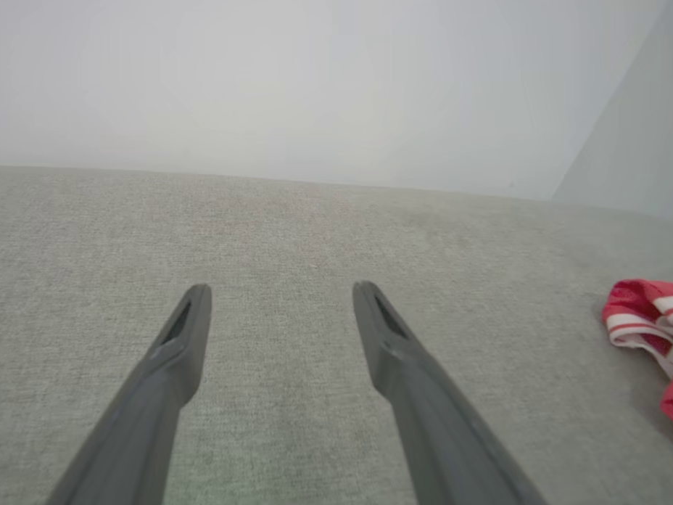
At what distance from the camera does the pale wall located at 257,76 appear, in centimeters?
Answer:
The camera is 46.1 centimeters from the pale wall located at 257,76.
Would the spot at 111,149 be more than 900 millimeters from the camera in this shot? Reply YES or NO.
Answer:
NO.
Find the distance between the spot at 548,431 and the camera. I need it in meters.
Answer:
That's 0.187 meters.
